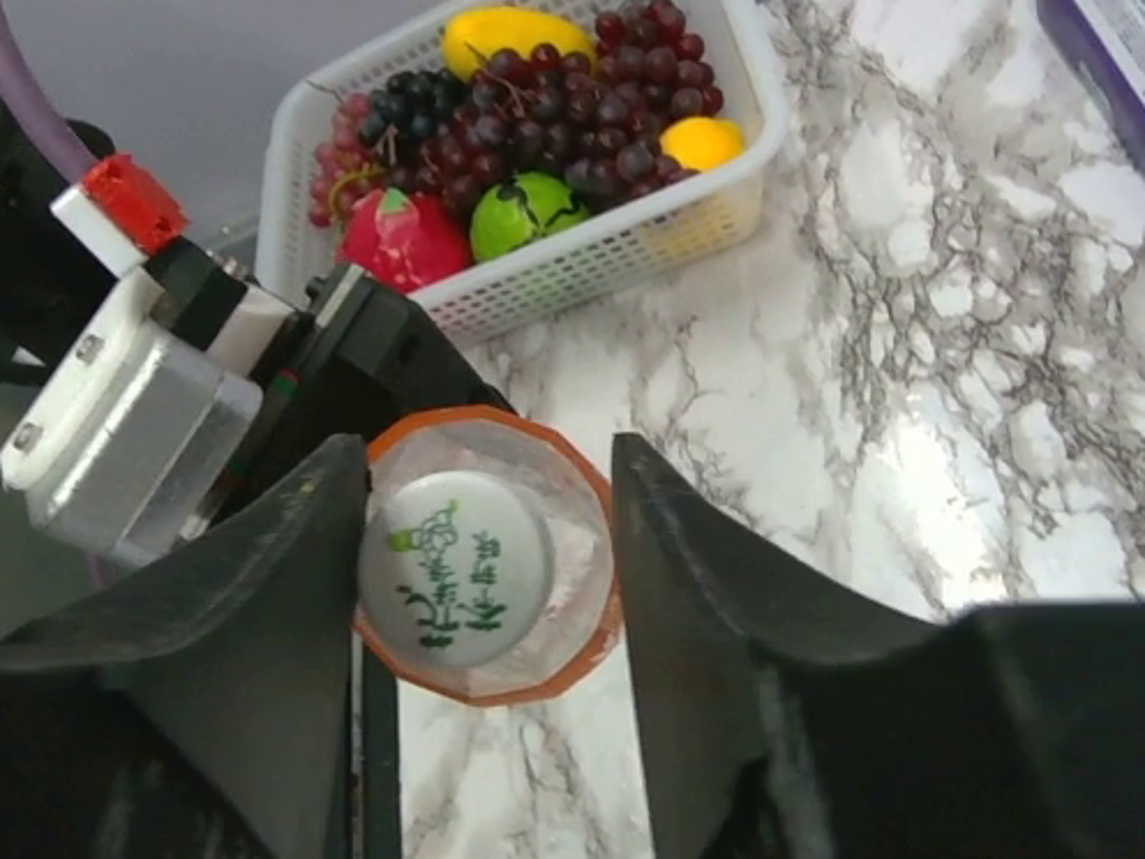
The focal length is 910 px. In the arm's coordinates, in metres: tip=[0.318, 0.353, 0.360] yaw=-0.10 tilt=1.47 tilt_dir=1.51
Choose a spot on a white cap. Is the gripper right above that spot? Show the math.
White cap: pixel (455, 550)
Where the gripper would land: (568, 530)
Gap right in the image ≈ -0.003 m
Gap up in the image ≈ -0.018 m
Image right, in the arm's axes = (cos(yaw), sin(yaw)) = (cos(-0.10), sin(-0.10)) = (0.995, -0.100)
Image up, in the arm's axes = (-sin(yaw), cos(yaw)) = (0.100, 0.995)
Move = gap right · image right + gap up · image up = -0.003 · (0.995, -0.100) + (-0.018) · (0.100, 0.995) = (-0.005, -0.018) m
Goal = tip + move = (0.318, 0.353) + (-0.005, -0.018) = (0.313, 0.335) m
Length of the move = √((-0.005)² + (-0.018)²) = 0.019 m
Lined up (within 0.02 m)? 0.019 < 0.02, so yes
